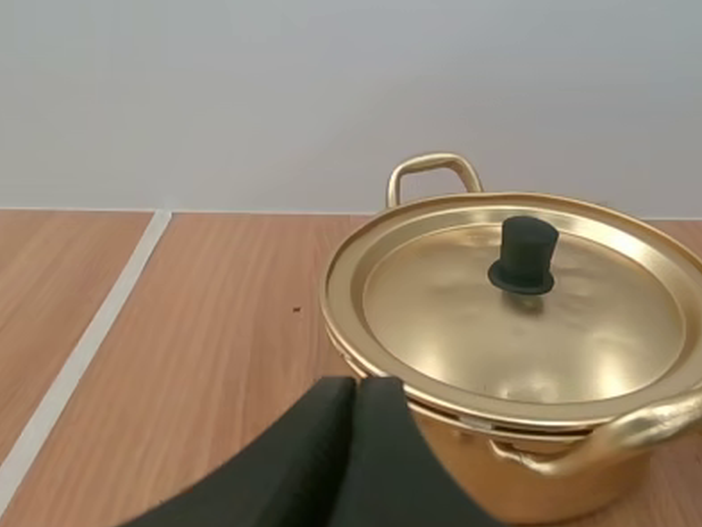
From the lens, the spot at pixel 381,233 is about 0.330 metres away.
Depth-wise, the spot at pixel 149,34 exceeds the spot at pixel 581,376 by 0.199 metres.
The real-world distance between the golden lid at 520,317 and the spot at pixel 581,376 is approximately 0.036 metres.
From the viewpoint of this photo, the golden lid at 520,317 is 0.267 metres away.
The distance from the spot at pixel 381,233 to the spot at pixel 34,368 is 0.188 metres.
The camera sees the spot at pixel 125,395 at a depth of 0.351 metres.
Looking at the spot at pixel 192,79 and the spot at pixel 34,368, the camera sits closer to the spot at pixel 34,368.
